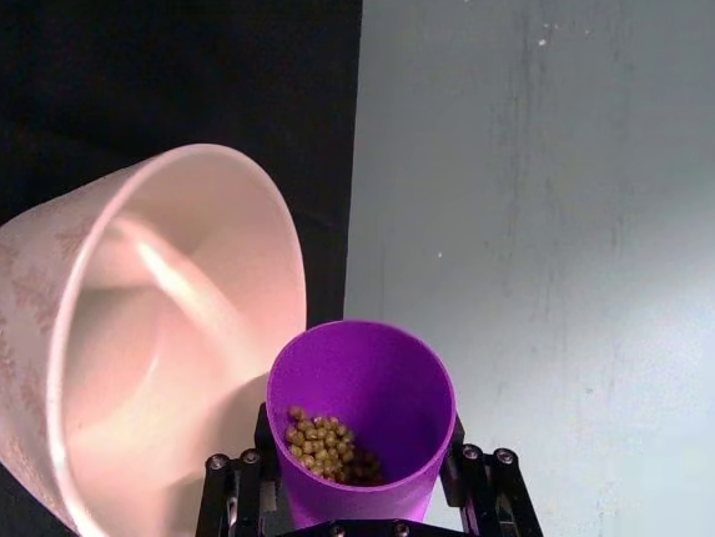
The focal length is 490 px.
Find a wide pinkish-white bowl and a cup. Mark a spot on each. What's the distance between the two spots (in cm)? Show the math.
Wide pinkish-white bowl: pixel (114, 330), depth ≈ 20.5 cm
Cup: pixel (366, 374), depth ≈ 16.5 cm
Gap across the image ≈ 10.2 cm
Depth gap = 20.5 − 16.5 = 4.0 cm
Total distance = √(gap across the image² + depth gap²) = √(10.2² + 4.0²) = 11.0 cm
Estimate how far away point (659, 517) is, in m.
0.611
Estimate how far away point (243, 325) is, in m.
0.232
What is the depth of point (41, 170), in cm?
19.3
